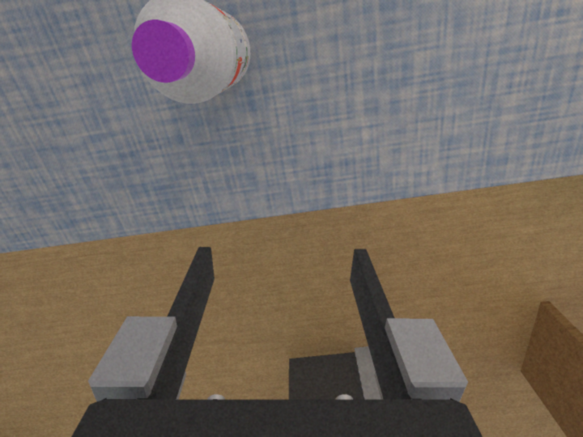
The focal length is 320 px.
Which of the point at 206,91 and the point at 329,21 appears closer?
the point at 206,91

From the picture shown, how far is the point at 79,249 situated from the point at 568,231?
2.26m

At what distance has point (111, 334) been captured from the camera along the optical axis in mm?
1767

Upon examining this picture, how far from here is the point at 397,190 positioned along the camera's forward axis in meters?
0.35

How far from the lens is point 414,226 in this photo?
1.43 meters

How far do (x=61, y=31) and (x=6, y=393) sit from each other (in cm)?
270.8

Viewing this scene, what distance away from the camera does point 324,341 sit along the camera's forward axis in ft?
5.86

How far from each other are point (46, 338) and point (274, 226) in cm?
149.7

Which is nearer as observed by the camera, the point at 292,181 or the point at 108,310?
the point at 292,181

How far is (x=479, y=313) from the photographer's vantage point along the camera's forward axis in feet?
5.51

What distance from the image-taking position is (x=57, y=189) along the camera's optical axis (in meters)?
0.35

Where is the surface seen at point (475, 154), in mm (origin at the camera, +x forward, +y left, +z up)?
(332, -194, 68)

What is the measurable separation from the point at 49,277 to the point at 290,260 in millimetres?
1206

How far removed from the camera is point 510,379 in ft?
6.35

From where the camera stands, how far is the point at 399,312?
1.68 metres

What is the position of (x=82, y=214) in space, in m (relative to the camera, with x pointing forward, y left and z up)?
(0.368, 0.243, 0.005)

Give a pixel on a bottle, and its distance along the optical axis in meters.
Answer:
[189, 48], 0.172 meters

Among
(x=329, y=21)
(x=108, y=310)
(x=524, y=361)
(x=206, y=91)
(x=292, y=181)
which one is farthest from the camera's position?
(x=524, y=361)
